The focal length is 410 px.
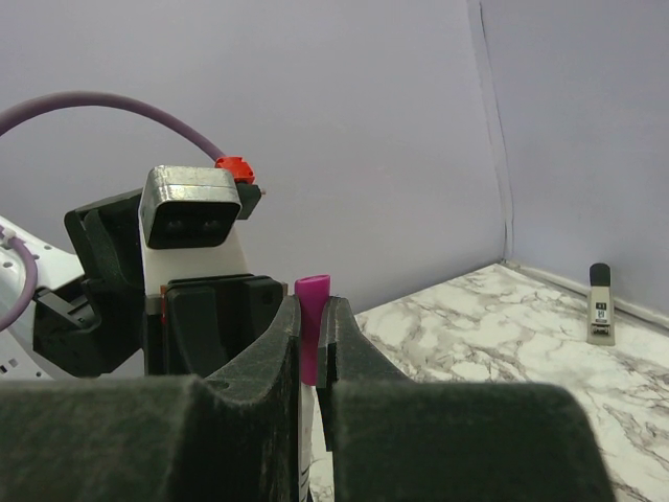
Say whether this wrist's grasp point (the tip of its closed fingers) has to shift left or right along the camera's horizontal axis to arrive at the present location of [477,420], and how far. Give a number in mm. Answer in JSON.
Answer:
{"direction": "right", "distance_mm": 18}

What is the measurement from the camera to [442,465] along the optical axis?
0.030m

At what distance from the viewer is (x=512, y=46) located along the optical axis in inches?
27.68

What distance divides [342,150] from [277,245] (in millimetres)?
206

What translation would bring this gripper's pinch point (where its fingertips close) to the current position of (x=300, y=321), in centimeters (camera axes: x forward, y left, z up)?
(-3.1, 0.3, -0.1)

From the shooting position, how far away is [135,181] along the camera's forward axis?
2.100 ft

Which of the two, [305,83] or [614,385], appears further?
[305,83]

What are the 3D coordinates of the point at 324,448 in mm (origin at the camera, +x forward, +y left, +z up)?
(55, 2, -26)

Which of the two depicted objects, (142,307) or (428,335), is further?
(428,335)

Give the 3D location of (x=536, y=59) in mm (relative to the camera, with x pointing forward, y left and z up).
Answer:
(664, -326, 316)

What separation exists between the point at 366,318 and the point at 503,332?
244 millimetres

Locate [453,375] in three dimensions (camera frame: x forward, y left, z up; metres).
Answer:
(0.569, -0.162, -0.170)

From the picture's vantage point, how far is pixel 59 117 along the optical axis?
0.586 m

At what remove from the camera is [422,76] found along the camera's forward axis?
29.22 inches

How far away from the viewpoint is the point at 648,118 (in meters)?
0.526

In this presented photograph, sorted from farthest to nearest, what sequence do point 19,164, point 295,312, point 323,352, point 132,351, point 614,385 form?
point 19,164, point 614,385, point 132,351, point 295,312, point 323,352

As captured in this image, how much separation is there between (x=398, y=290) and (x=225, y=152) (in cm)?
42.9

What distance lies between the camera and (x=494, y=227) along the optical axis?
87.4cm

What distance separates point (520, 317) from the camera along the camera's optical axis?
66.3cm

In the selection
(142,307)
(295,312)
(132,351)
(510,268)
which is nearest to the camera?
(295,312)

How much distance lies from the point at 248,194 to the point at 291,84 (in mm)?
521

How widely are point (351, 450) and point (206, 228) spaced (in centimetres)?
19.4

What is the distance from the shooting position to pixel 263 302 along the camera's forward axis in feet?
0.727

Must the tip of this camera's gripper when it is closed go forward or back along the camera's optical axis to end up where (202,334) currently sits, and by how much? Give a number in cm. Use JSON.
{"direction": "forward", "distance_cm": 4.9}

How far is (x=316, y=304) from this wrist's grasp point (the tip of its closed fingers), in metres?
0.016

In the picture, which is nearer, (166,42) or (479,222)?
(166,42)

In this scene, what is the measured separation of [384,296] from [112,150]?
0.547 m
